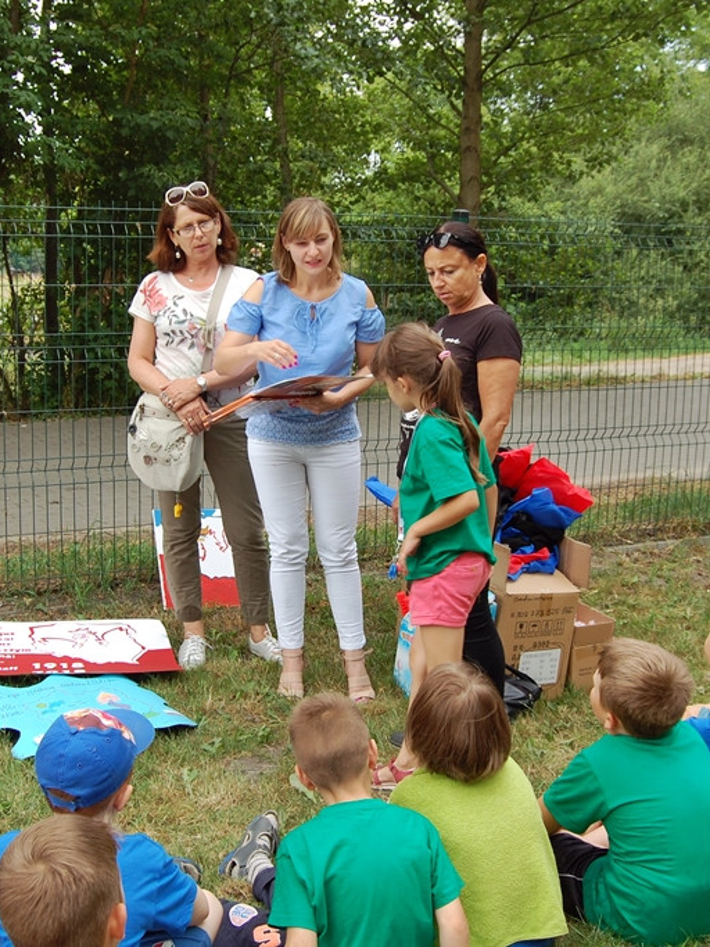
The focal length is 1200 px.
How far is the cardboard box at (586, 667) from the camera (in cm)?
500.0
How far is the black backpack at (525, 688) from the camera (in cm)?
471.5
